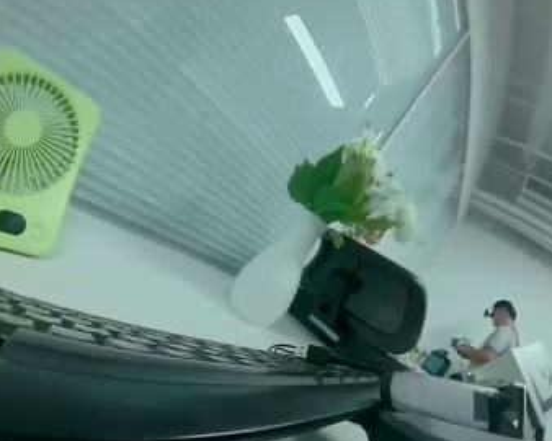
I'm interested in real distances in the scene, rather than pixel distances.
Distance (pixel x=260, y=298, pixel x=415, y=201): 131 centimeters
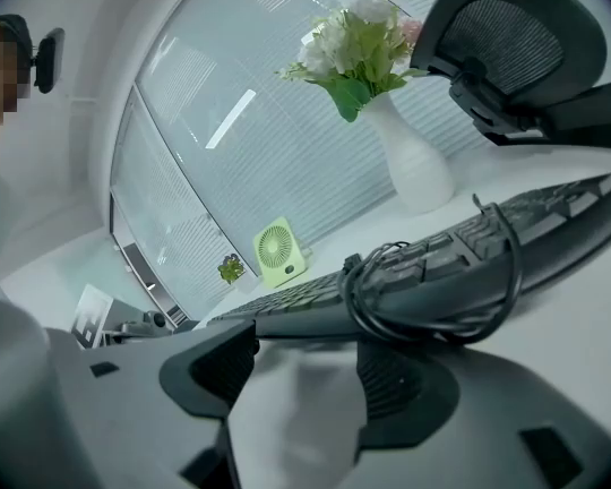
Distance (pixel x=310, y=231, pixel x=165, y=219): 92 centimeters
